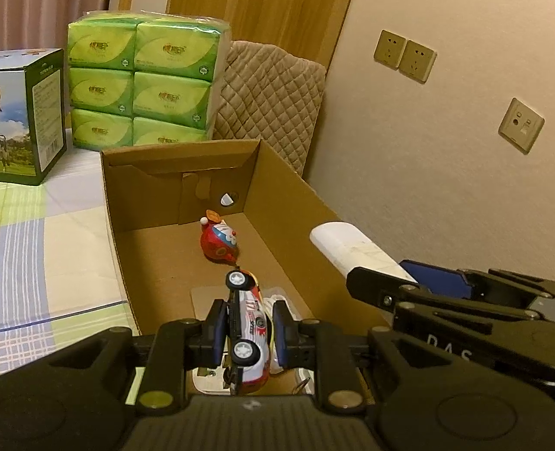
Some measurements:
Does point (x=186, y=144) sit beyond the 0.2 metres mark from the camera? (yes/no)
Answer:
yes
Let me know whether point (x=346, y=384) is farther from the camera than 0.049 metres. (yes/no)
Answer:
yes
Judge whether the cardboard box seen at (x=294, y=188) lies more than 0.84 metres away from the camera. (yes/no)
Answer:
no
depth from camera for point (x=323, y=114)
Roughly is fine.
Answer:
It's 0.94 metres away.
